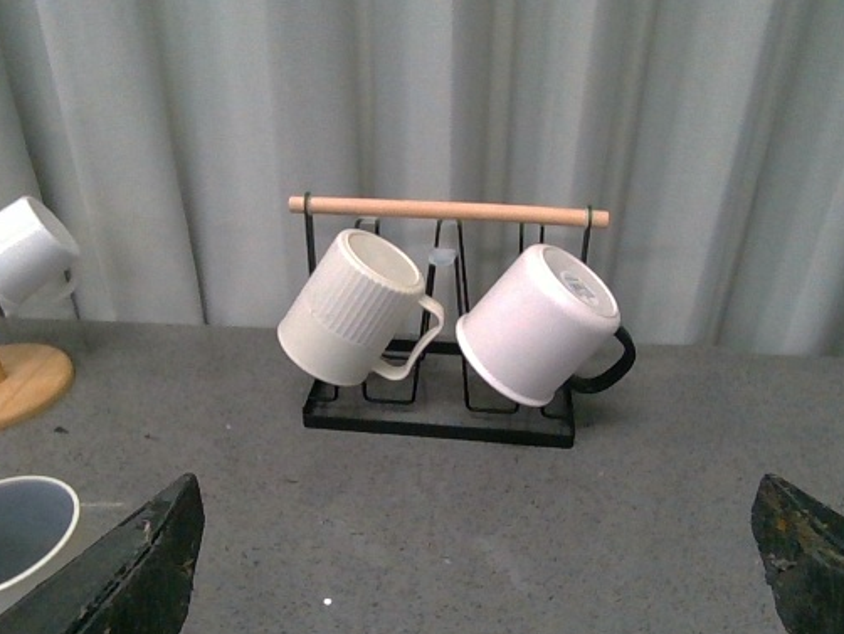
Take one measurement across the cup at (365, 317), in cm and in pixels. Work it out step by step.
Real span ≈ 11.5 cm
Endpoints: (323, 381), (406, 256)
Apparent span = √((406 - 323)² + (381 - 256)²) = 150 px
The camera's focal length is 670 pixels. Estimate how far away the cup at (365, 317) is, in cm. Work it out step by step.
Depth = focal length · real span / apparent span = 670 · 11.5 / 150 = 51.4 cm
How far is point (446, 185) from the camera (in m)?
0.619
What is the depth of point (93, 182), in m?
0.625
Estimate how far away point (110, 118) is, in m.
0.591
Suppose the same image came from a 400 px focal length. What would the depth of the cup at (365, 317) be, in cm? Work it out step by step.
Depth = focal length · real span / apparent span = 400 · 11.5 / 150 = 30.7 cm
